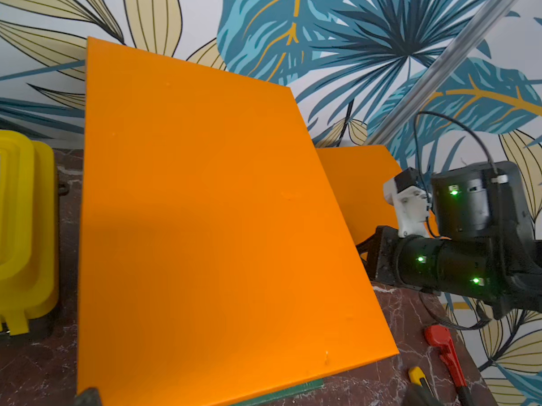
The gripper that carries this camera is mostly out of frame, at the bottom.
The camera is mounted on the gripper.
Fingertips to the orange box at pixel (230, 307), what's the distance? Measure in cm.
Something like 13.3 centimetres.

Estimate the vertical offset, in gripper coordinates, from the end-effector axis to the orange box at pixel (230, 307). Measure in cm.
Move the gripper 6.6 centimetres down.

